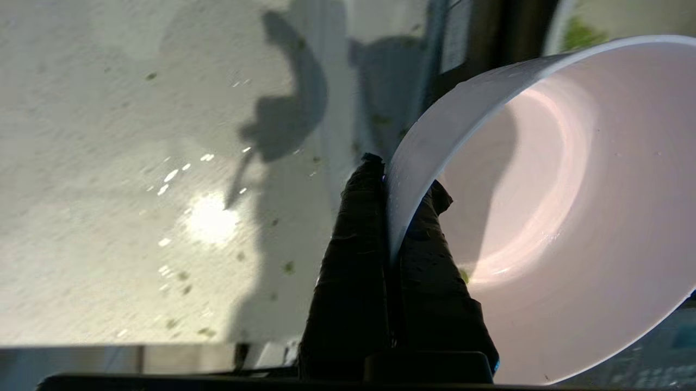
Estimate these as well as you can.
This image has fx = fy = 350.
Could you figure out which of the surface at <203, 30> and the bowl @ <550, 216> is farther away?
It would be the surface at <203, 30>.
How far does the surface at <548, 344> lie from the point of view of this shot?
Around 164 mm.
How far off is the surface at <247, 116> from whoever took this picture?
It's 330 mm away.
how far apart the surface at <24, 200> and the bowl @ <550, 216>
Roughly 381 mm.
